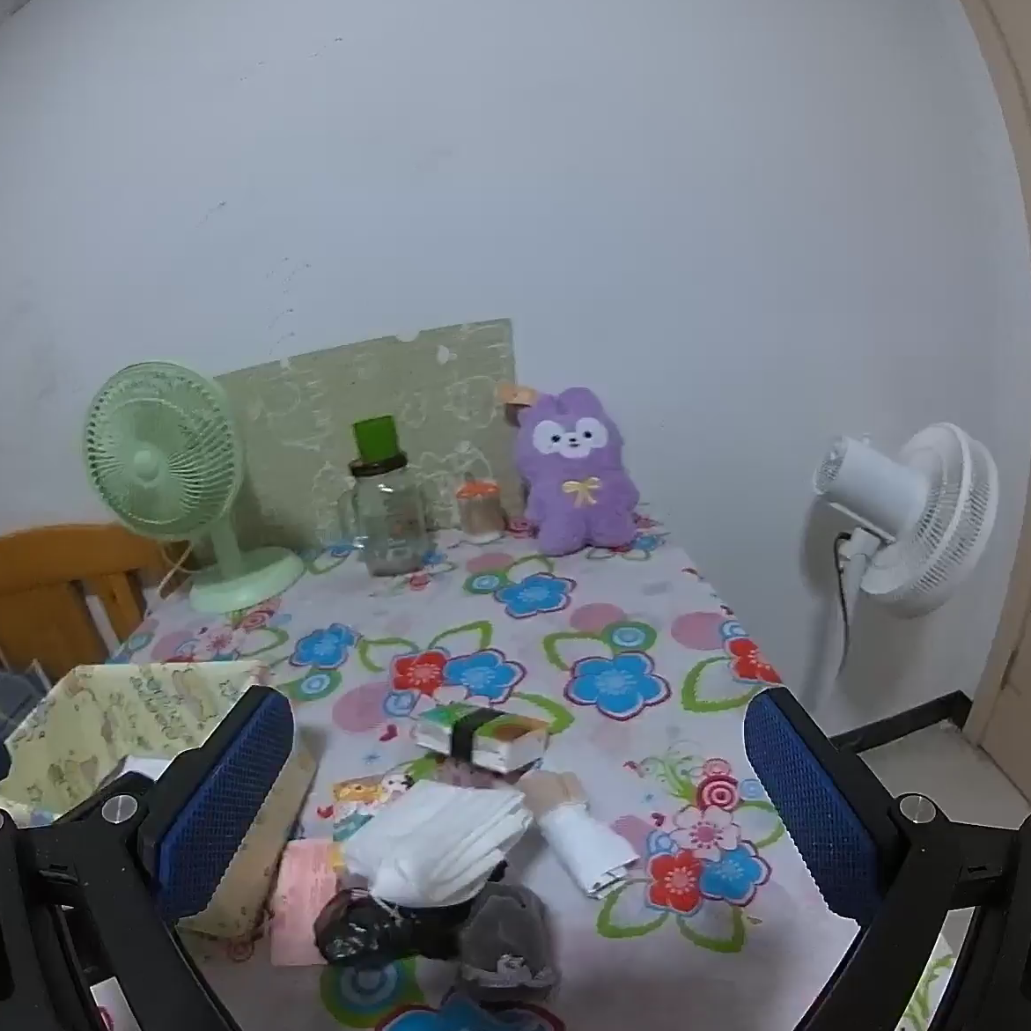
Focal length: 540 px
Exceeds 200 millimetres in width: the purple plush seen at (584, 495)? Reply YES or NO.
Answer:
NO
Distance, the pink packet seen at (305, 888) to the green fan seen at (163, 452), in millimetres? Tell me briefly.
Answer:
Best guess: 467 millimetres.
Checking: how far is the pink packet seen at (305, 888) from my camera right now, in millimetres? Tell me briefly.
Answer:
Approximately 243 millimetres.
